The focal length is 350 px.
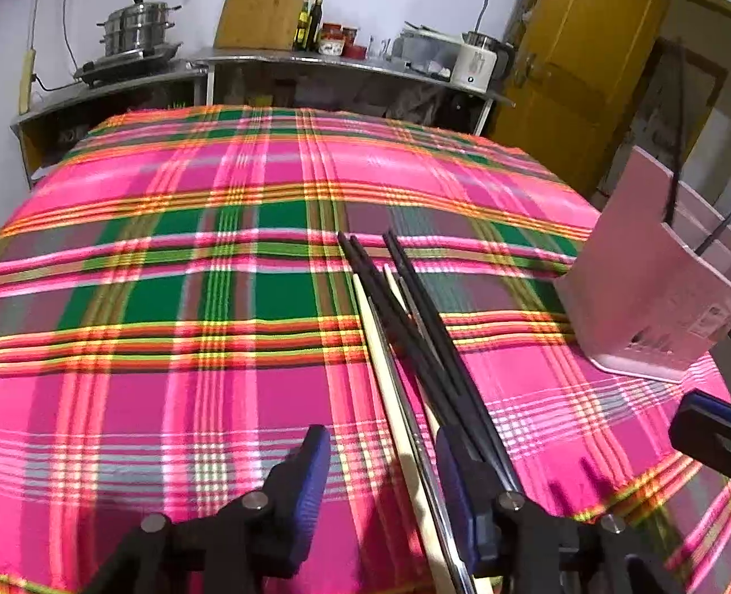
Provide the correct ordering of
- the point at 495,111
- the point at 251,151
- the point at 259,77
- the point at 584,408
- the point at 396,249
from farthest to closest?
the point at 495,111 > the point at 259,77 > the point at 251,151 > the point at 396,249 > the point at 584,408

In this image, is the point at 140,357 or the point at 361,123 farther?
the point at 361,123

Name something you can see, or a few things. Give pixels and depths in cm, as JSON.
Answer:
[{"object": "pink utensil basket", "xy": [653, 306], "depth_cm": 16.6}]

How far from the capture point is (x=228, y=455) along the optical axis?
0.124 m

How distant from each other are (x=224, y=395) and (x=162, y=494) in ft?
0.174

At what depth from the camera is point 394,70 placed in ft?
3.399

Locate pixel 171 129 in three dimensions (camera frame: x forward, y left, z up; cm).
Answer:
(36.6, 24.9, 22.5)

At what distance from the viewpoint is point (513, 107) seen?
115.2 centimetres

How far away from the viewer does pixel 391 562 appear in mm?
104

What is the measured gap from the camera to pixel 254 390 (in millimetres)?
148

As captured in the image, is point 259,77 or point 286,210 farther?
point 259,77

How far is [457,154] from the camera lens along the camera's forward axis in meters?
0.453

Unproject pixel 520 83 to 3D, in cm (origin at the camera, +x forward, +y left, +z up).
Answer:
(117.7, -63.1, 93.2)

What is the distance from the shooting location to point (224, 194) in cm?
25.4

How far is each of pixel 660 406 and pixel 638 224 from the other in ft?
0.457

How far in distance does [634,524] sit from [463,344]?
154 mm

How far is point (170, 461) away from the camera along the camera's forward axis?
115 millimetres

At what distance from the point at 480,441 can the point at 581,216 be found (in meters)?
0.395
